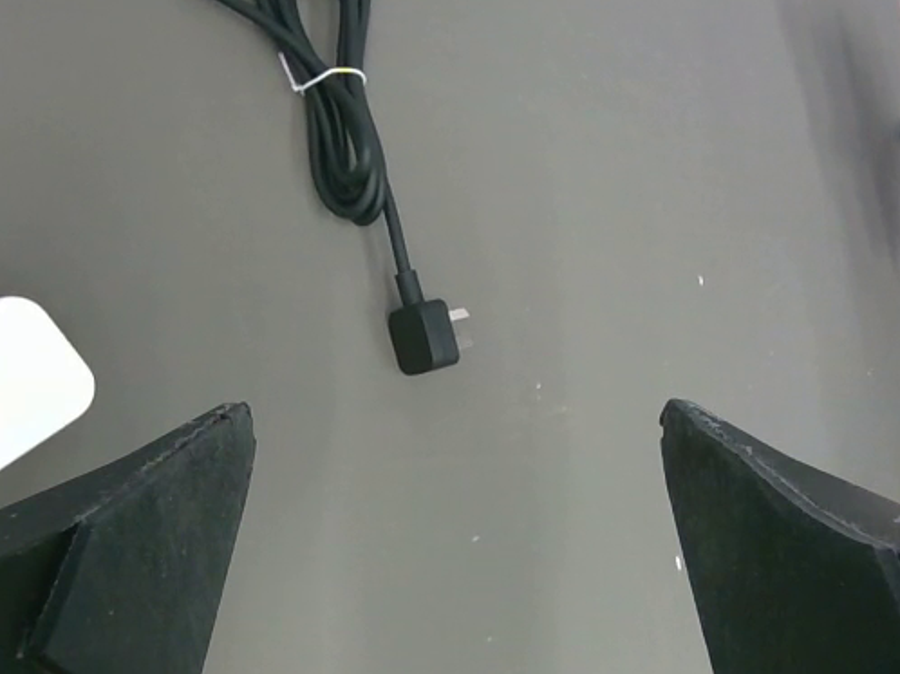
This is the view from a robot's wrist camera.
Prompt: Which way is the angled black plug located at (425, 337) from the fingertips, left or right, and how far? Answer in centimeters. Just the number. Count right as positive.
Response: -1.4

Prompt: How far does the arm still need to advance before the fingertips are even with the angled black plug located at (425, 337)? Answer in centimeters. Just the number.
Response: 13.6

